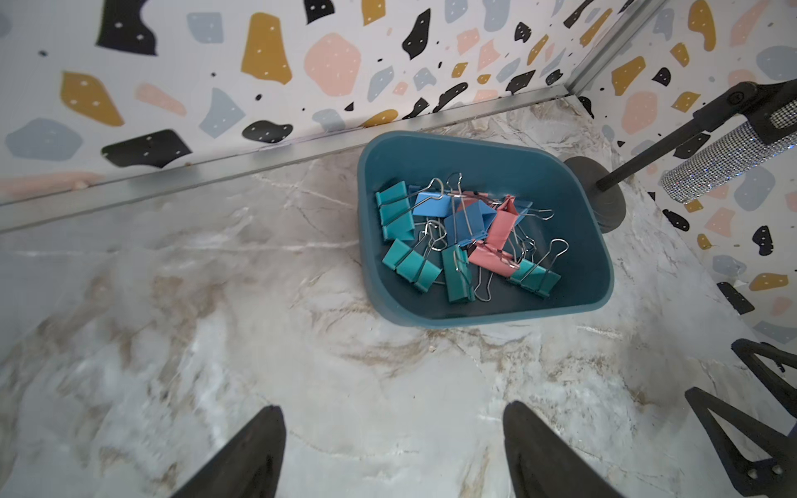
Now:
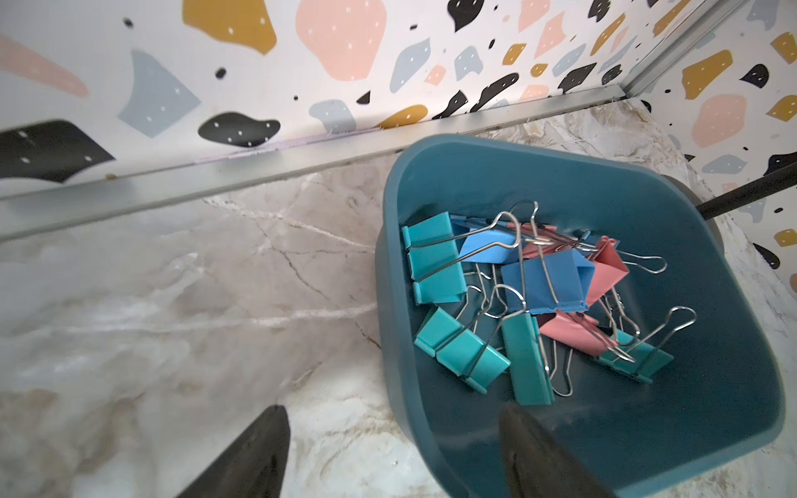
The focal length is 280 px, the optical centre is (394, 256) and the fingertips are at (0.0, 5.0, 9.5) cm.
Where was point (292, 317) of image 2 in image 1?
[306, 246]
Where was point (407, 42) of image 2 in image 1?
[377, 69]
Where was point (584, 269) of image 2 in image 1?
[488, 215]
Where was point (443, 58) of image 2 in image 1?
[404, 77]
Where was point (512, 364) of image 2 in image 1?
[444, 275]
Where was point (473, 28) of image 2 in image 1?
[423, 56]
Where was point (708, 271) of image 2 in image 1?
[581, 217]
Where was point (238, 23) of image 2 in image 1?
[271, 68]
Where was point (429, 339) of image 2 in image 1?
[392, 259]
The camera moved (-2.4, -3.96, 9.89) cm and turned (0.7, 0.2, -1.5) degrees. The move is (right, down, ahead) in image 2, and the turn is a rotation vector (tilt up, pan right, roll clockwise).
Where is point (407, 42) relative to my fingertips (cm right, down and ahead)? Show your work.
In image 1: (377, 69)
Lens distortion: small, but non-square pixels can throw off triangulation
Estimated depth ≈ 19.9 cm
Right of the camera ≈ 0.9 cm
Down from the camera ≈ -14.2 cm
From the fingertips = (right, down, depth) - fingertips = (0.9, -14.2, 19.9) - (0.0, 5.0, 9.5) = (0.9, -19.2, 10.4) cm
Is that point where the fingertips would close? no
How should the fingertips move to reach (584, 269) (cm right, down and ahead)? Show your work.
In image 1: (488, 215)
Lens distortion: small
Corrected for the turn = (488, 215) rotated by (-0.7, -0.2, 1.5) degrees = (488, 221)
Parallax in x = 488 - 584 = -96 px
Pixels from centre = 488 - 394 = 94 px
Depth = (focal length * move right - pixels from centre * move ahead) / parallax = (280 * (-2.4) - 94 * 9.89) / (-96) = (-672 - 929.66) / (-96) = -1601.66 / (-96) = 16.7 cm
Right of the camera = (x - centre x) * depth / focal length = (584 - 394) * 16.7 / 280 = 11.3 cm
Down from the camera = (y - centre y) * depth / focal length = (269 - 256) * 16.7 / 280 = 0.8 cm
From the fingertips = (right, down, depth) - fingertips = (11.3, 0.8, 16.7) - (0.0, 5.0, 9.5) = (11.3, -4.2, 7.2) cm
Is that point where the fingertips would close? no
